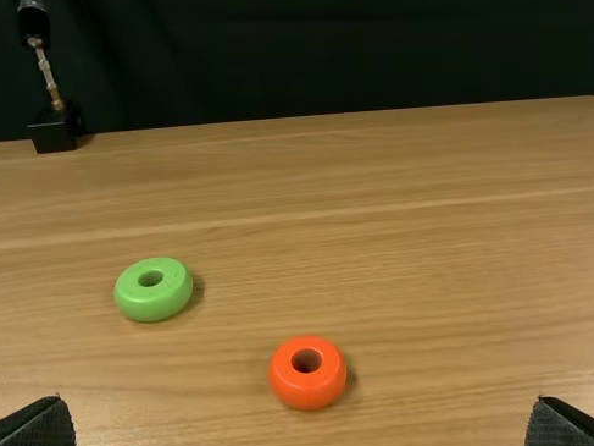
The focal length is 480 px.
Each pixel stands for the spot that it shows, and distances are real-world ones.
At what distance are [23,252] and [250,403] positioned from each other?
0.254m

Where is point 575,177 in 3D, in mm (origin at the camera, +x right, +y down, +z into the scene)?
(266, -43, 452)

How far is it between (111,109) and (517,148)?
1.831 feet

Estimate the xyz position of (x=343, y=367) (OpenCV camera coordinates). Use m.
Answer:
(0.026, 0.080, 0.258)

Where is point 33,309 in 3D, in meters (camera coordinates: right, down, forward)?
(-0.189, 0.062, 0.334)

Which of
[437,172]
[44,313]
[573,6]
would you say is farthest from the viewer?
[573,6]

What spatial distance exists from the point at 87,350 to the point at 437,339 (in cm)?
22.4

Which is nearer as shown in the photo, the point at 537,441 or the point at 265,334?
the point at 537,441

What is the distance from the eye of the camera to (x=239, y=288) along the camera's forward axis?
13.49 inches

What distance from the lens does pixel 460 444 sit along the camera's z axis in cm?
23.5

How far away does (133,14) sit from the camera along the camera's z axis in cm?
64.7

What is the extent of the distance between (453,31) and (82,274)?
568 mm

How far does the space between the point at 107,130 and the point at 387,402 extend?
62.8 centimetres

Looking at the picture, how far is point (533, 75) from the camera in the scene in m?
0.691

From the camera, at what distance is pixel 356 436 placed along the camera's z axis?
240mm

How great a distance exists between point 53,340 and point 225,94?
479mm

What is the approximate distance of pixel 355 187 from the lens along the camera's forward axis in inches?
17.96

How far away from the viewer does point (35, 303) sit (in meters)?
0.339

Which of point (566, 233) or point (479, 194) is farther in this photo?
point (479, 194)

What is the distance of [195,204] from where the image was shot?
44.3 cm

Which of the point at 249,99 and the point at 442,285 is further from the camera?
the point at 249,99

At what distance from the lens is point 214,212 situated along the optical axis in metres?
0.431

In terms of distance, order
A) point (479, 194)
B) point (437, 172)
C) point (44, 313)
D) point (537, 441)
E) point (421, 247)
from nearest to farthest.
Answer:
point (537, 441), point (44, 313), point (421, 247), point (479, 194), point (437, 172)
